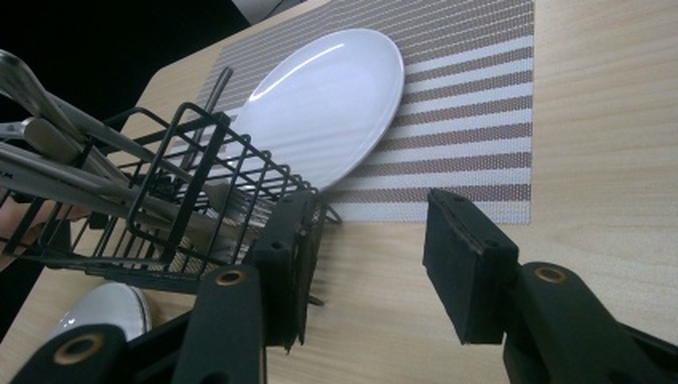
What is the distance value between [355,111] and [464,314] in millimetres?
254

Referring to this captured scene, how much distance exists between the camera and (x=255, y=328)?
0.058m

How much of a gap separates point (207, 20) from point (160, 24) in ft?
0.674

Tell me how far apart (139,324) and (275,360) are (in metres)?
0.150

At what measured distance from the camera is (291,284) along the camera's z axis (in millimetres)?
78

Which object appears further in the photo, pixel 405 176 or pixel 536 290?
pixel 405 176

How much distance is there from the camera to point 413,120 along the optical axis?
0.910 feet

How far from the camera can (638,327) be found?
0.505ft

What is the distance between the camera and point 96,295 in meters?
0.371

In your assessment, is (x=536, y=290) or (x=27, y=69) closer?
(x=536, y=290)

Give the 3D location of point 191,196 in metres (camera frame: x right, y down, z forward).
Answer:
(-0.066, 0.001, 0.156)

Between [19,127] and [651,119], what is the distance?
0.325m

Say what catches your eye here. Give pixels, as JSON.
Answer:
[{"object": "basket", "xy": [184, 199]}]

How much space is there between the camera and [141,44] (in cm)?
134.4

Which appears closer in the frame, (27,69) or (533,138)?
(27,69)

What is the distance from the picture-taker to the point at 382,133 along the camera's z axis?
264 millimetres

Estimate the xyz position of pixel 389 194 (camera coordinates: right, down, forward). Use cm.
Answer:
(3.7, 0.1, 25.7)

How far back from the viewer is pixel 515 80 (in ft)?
0.804
